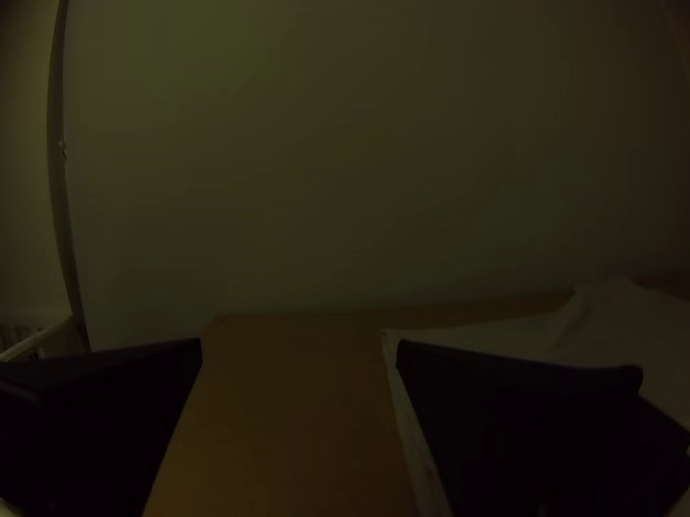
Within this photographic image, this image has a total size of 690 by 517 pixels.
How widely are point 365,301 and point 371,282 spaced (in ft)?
0.12

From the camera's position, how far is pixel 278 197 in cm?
55.3

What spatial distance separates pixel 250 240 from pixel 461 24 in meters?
0.59

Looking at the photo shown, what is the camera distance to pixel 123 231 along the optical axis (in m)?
0.55

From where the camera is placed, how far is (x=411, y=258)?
23.19 inches

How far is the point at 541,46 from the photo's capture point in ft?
1.64

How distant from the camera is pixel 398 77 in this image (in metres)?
0.52

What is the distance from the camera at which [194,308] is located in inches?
23.29

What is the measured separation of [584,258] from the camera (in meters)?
0.60

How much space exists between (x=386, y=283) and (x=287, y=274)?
179 mm

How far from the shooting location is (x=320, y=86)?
1.686ft

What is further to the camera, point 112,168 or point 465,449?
point 112,168

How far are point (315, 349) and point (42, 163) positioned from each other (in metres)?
0.73

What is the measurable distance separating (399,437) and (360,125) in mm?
472

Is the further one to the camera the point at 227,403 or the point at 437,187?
the point at 437,187

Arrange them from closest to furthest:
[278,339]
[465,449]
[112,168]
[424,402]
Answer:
[465,449] < [424,402] < [278,339] < [112,168]

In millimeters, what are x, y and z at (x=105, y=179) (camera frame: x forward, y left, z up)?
(524, 471, 164)

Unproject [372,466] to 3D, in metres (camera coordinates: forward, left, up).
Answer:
(0.212, -0.025, -0.155)

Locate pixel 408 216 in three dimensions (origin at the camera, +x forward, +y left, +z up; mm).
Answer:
(572, -112, 73)

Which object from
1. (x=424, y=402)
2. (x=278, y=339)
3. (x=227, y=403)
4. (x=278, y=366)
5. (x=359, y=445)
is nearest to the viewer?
(x=424, y=402)

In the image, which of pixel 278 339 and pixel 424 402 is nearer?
pixel 424 402

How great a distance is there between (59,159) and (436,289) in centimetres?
84.7

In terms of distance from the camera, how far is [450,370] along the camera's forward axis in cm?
7.6
